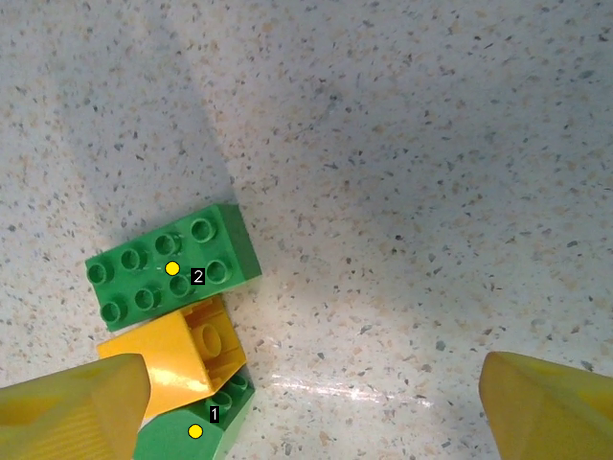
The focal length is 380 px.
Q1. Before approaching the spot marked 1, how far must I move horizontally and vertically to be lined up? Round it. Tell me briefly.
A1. 4 cm to the left and 5 cm down.

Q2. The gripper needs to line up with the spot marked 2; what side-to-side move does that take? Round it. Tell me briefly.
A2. Estimate: 5 cm to the left.

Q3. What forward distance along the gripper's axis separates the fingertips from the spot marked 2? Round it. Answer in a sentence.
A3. The spot marked 2 is 5 cm ahead.

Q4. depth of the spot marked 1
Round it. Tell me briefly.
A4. Around 13 cm.

